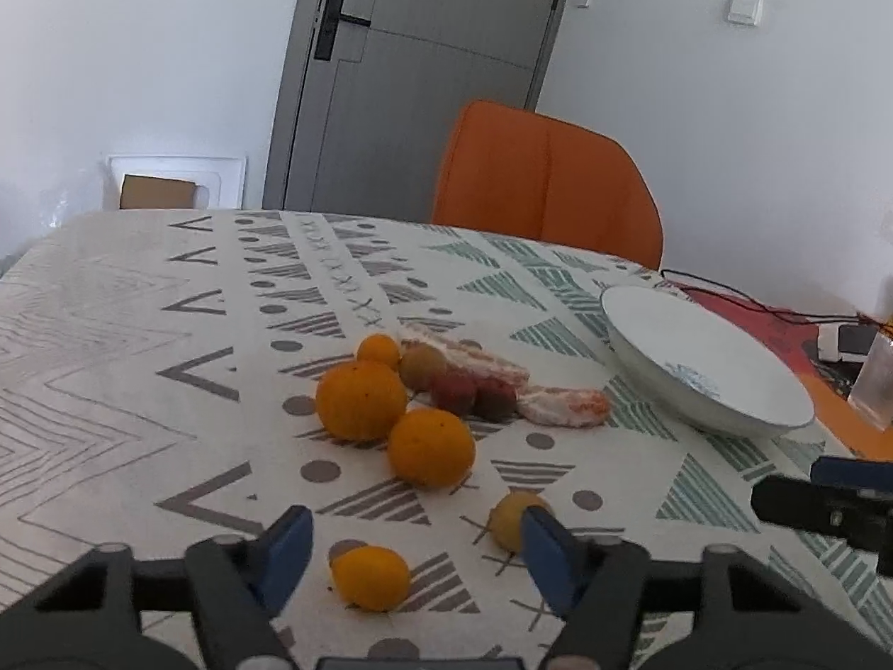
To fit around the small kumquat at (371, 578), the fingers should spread 3 centimeters.
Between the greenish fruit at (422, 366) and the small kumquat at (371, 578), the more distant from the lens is the greenish fruit.
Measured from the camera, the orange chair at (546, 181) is 87 centimeters away.
